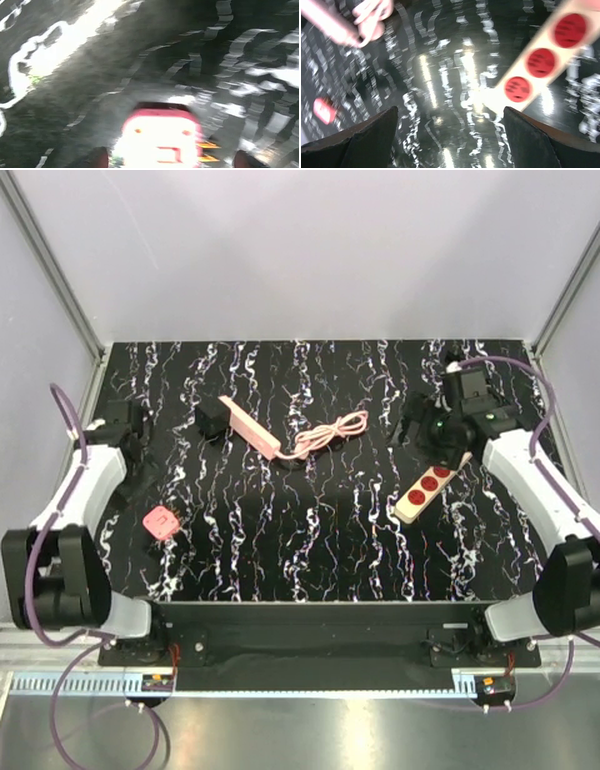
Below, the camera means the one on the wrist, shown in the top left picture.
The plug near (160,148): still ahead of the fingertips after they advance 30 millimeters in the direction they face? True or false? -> True
